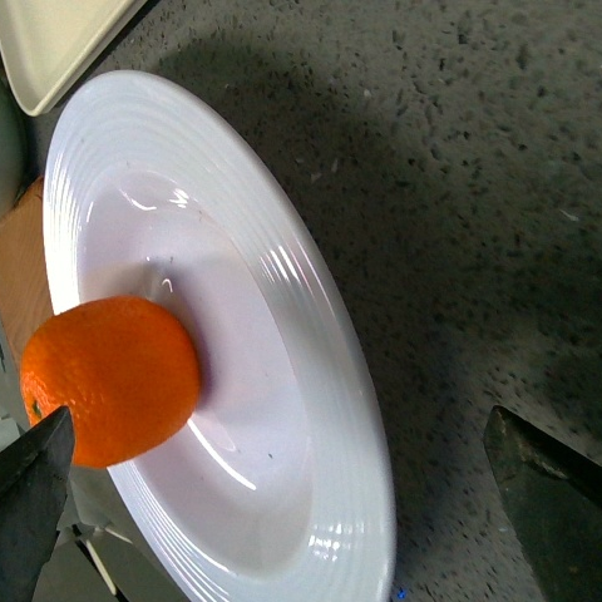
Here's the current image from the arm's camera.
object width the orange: 7.1 centimeters
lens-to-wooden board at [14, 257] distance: 41.5 centimeters
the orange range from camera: 18.9 centimeters
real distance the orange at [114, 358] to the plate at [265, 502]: 8.0 centimeters
